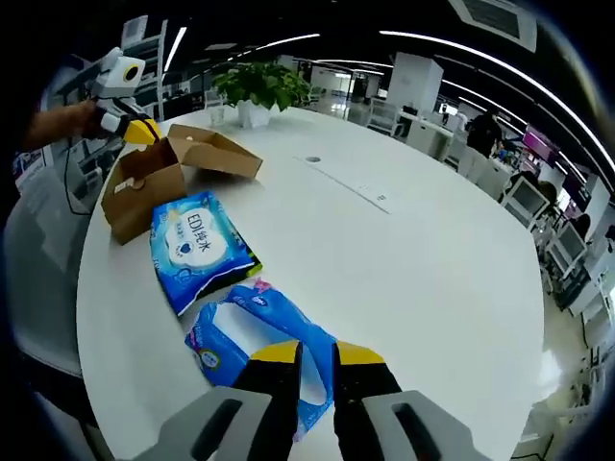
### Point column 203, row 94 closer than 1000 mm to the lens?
No

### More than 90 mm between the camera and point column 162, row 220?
Yes

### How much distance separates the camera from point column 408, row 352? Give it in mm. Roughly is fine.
Its depth is about 181 mm.

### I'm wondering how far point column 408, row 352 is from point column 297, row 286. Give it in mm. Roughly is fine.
Looks like 147 mm.

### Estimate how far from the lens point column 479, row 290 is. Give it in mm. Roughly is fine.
Depth: 249 mm.

